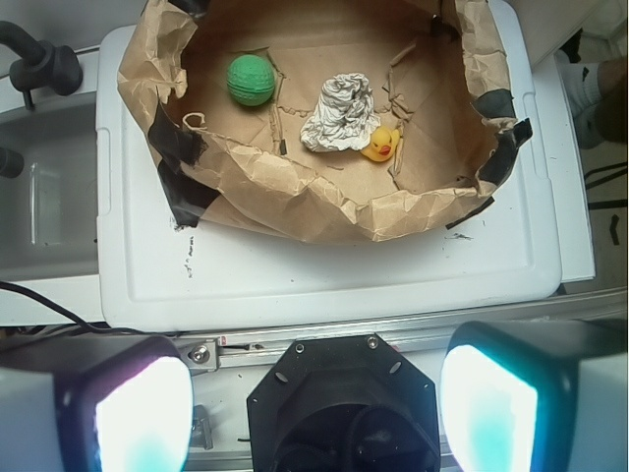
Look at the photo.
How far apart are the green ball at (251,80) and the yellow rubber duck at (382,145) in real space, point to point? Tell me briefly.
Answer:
I'd say 0.120 meters.
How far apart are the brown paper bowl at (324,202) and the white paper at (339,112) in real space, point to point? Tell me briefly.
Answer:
I'd say 0.137 meters.
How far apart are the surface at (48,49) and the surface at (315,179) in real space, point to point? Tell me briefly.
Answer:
I'd say 0.309 meters.
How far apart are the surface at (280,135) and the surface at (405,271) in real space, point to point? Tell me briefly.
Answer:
I'd say 0.162 meters.
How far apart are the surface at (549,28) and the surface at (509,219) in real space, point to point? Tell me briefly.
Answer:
I'd say 0.167 meters.
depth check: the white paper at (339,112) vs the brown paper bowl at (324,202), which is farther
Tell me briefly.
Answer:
Probably the white paper.
